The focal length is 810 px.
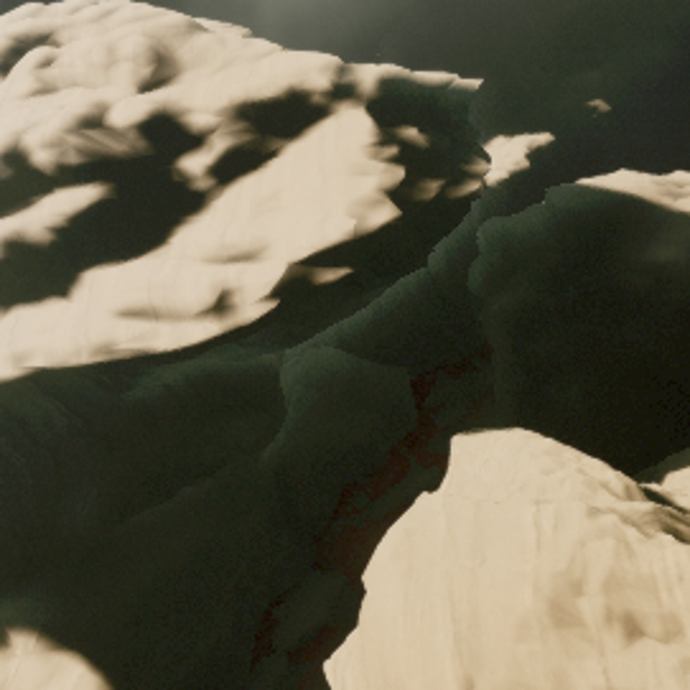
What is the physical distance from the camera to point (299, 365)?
147 ft

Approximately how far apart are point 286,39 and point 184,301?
54.6 metres

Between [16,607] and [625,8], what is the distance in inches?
2244

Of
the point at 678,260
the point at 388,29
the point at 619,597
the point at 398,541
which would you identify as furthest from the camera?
the point at 388,29

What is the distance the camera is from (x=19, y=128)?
1174 inches

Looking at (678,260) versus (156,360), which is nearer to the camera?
(156,360)

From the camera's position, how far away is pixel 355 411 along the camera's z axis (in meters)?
42.1

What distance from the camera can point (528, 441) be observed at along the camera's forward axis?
19774 mm

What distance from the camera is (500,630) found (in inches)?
547

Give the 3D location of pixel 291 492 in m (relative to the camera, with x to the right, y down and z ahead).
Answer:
(-1.98, 5.93, 35.99)

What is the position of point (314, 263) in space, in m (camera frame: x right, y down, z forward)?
(-0.77, -2.47, 23.69)

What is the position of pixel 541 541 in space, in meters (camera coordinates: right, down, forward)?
(3.60, 3.44, 14.92)

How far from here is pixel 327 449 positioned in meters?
38.3

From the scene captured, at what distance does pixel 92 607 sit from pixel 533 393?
17.4 metres

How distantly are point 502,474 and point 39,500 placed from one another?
18.6 m

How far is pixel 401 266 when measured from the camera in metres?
24.7

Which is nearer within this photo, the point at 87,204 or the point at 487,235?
the point at 87,204

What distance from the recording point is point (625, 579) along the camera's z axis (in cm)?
1378

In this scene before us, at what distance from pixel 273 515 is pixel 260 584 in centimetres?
336

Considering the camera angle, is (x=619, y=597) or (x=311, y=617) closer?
(x=619, y=597)

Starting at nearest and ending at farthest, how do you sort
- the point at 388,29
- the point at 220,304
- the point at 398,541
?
the point at 398,541 < the point at 220,304 < the point at 388,29

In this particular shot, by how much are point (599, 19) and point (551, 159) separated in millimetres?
14811

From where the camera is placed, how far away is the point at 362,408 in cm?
4286
